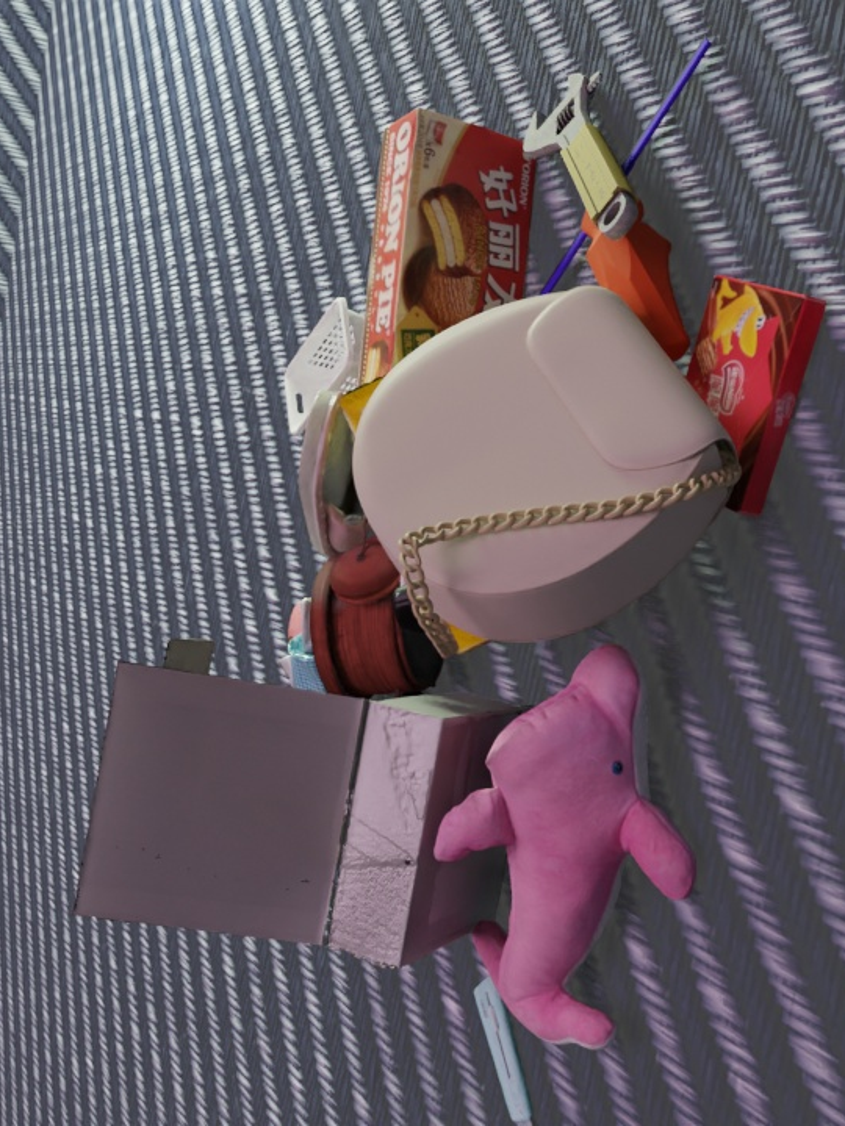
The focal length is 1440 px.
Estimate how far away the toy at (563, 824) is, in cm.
91.2
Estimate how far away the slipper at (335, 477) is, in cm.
120.0
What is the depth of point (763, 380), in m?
0.870
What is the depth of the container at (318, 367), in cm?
135.8
